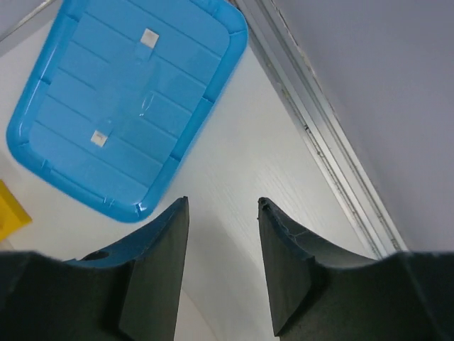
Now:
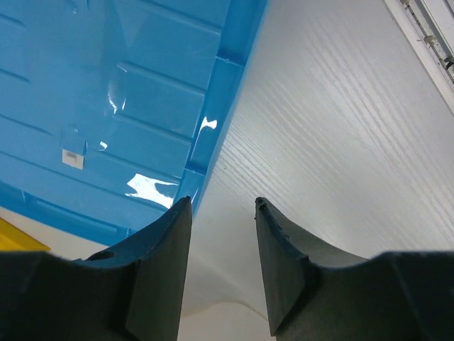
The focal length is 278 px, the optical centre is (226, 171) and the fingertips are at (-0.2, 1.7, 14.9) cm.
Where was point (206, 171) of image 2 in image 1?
[179, 161]
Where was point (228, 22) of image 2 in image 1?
[210, 84]
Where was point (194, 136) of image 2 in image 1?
[180, 136]
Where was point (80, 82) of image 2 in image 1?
[126, 95]
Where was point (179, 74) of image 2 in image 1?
[181, 101]
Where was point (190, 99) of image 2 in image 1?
[183, 115]
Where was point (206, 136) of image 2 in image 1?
[186, 138]
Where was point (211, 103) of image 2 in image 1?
[193, 119]
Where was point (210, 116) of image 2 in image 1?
[191, 126]
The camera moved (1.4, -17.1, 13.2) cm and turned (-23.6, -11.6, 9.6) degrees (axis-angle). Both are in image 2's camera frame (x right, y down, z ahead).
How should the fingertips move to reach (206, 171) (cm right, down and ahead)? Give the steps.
Match in image 1: (179, 161)
Lens distortion: small
Without the rotation = (179, 161) rotated by (23.6, 11.6, -9.6) degrees = (223, 43)
Disparity in y = 43 - 171 = -128 px
Pixels from centre = 43 - 171 = -128 px
Depth = (focal length * move down - pixels from centre * move ahead) / disparity = (278 * (-17.1) - (-128) * 13.2) / (-128) = (-4753.8 - (-1689.6)) / (-128) = -3064.2 / (-128) = 23.9 cm
Right of the camera = (x - centre x) * depth / focal length = (206 - 226) * 23.9 / 278 = -1.7 cm
Down from the camera = (y - centre y) * depth / focal length = (171 - 171) * 23.9 / 278 = 0.0 cm
From the fingertips = (right, down, depth) - fingertips = (-1.7, 0.0, 23.9) - (-0.2, 1.7, 14.9) = (-1.5, -1.7, 9.0) cm
Between the fingers? no
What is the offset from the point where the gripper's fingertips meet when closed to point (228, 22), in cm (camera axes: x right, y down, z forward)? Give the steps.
Match in image 1: (210, 84)
Lens distortion: small
Without the rotation = (210, 84) rotated by (23.6, 11.6, -9.6) degrees = (241, -71)
Disparity in y = -71 - 22 = -93 px
Pixels from centre = -71 - 171 = -242 px
Depth = (focal length * move down - pixels from centre * move ahead) / disparity = (278 * (-17.1) - (-242) * 13.2) / (-93) = (-4753.8 - (-3194.4)) / (-93) = -1559.4 / (-93) = 16.8 cm
Right of the camera = (x - centre x) * depth / focal length = (228 - 226) * 16.8 / 278 = 0.1 cm
Down from the camera = (y - centre y) * depth / focal length = (22 - 171) * 16.8 / 278 = -9.0 cm
From the fingertips = (right, down, depth) - fingertips = (0.1, -9.0, 16.8) - (-0.2, 1.7, 14.9) = (0.3, -10.7, 1.9) cm
Between the fingers? no
